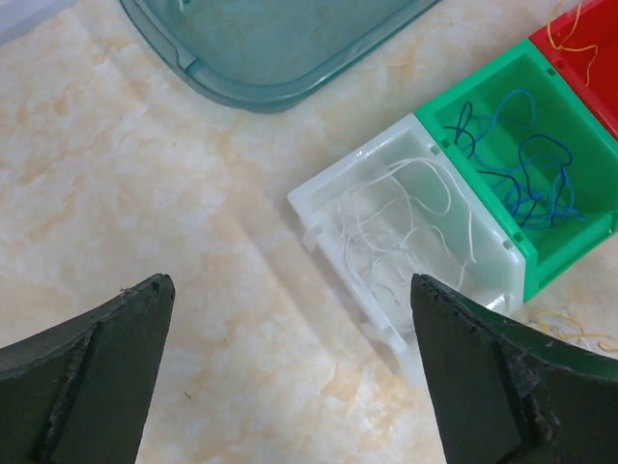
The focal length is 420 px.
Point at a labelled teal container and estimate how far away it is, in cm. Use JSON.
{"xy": [603, 171], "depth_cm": 33.5}
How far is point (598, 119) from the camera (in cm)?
32.8
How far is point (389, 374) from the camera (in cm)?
36.5
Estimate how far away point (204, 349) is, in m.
0.365
